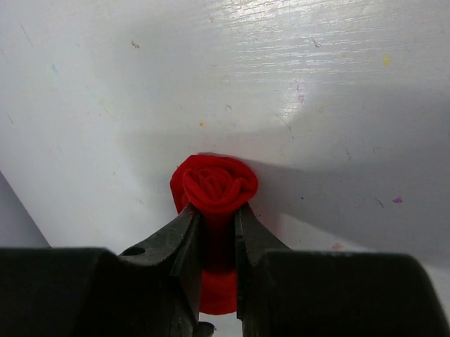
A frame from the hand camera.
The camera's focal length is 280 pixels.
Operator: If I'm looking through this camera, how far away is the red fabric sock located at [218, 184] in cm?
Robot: 14.1 centimetres.
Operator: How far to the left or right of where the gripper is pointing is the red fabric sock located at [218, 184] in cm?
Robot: Left 0.1 centimetres.
